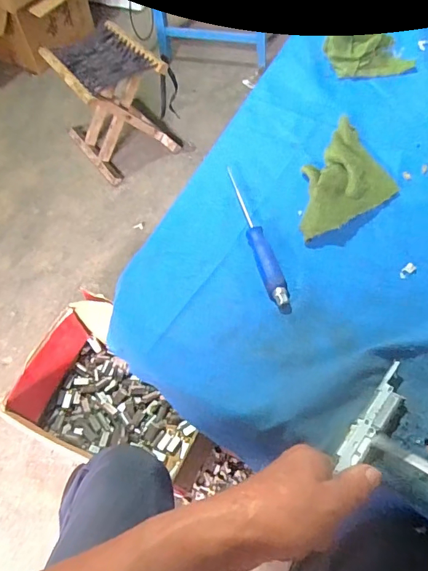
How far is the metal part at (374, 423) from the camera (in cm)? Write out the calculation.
Edges: (400, 378), (337, 471)
True size parallel to the image plane ~ 8.8 cm
Size in pixels = sqrt((400 - 337)**2 + (471 - 378)**2) = 112 px
Focal length ~ 440 px
Distance = focal length * true size / size in pixels = 440 * 8.8 / 112 = 34.6 cm
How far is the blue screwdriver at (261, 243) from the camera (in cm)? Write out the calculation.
Edges: (229, 169), (287, 314)
True size parallel to the image plane ~ 16.1 cm
Size in pixels = sqrt((287 - 229)**2 + (314 - 169)**2) = 156 px
Distance = focal length * true size / size in pixels = 440 * 16.1 / 156 = 45.4 cm
